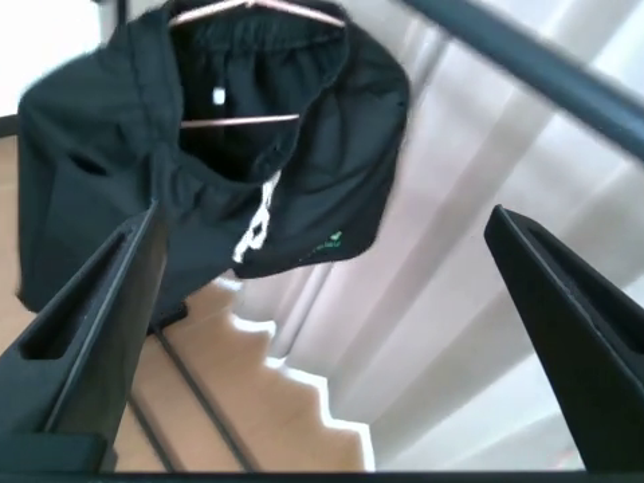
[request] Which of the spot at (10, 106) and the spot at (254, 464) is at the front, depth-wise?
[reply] the spot at (254, 464)
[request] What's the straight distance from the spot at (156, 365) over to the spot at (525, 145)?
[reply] 41.4 inches
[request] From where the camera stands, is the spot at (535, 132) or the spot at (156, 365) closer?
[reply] the spot at (535, 132)
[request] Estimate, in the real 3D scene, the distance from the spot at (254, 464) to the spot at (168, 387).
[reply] 12.1 inches
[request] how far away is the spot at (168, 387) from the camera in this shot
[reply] 45.5 inches
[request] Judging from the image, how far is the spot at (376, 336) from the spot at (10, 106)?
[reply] 59.6 inches
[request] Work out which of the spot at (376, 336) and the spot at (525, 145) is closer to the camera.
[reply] the spot at (525, 145)
